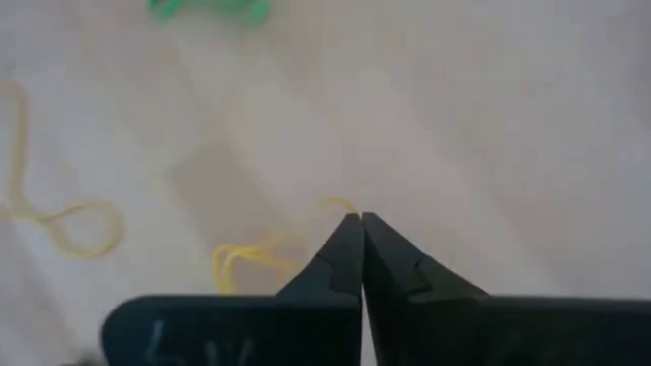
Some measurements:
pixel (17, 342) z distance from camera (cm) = 18.2
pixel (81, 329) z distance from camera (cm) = 17.9
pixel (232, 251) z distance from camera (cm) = 17.3
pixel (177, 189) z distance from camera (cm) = 17.9
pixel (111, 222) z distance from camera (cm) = 18.1
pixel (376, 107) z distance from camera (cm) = 17.2
